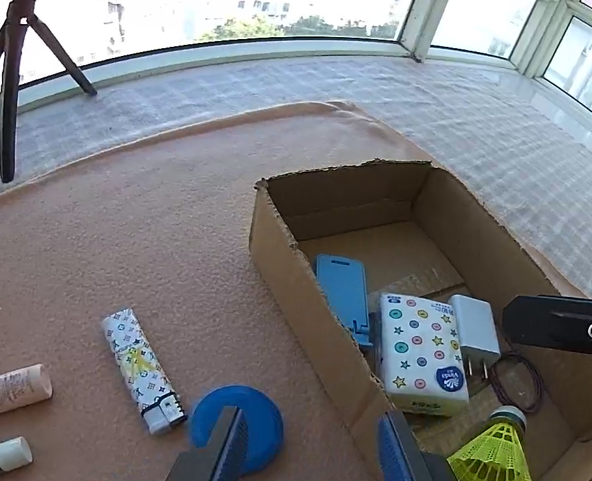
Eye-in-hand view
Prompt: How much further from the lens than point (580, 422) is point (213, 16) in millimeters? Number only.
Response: 346

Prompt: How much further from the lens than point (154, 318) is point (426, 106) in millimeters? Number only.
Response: 381

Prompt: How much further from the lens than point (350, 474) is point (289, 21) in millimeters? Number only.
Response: 463

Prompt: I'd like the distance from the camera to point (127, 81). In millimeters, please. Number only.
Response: 501

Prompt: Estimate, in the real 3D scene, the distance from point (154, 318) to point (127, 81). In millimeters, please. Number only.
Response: 407

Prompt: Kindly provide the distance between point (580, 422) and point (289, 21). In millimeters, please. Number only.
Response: 724

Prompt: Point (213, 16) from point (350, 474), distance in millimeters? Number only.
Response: 639

